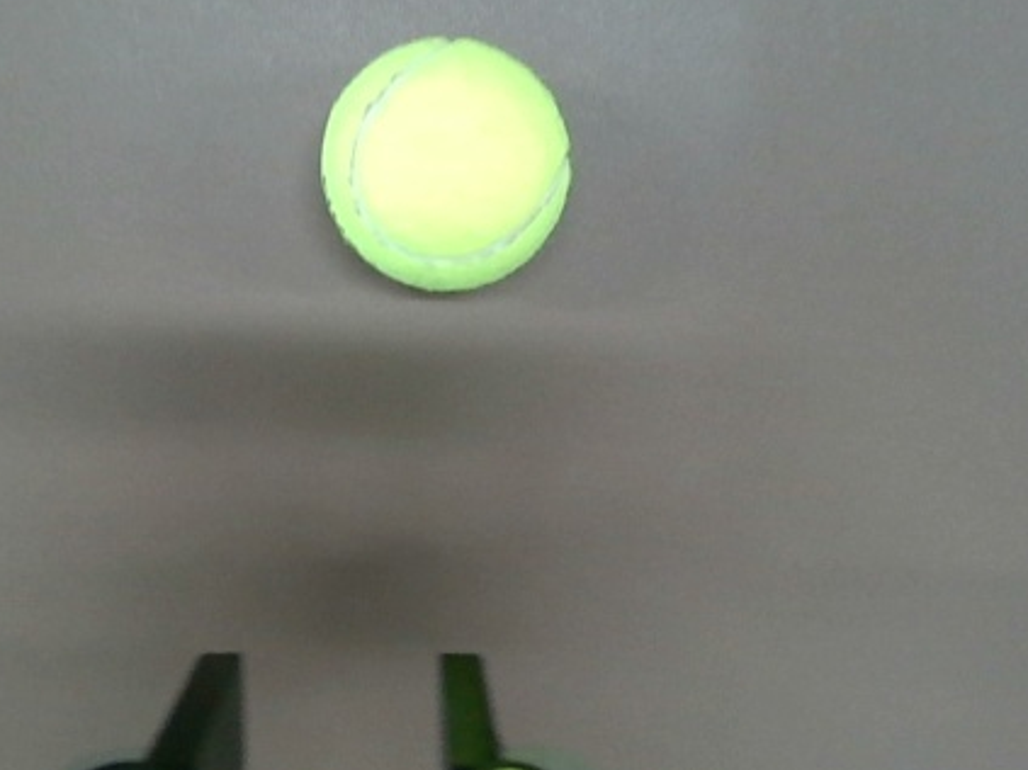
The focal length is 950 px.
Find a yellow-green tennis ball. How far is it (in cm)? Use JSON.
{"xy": [445, 139], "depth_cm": 22.8}
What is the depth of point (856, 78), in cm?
27.3
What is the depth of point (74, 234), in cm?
27.8
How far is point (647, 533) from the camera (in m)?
0.30
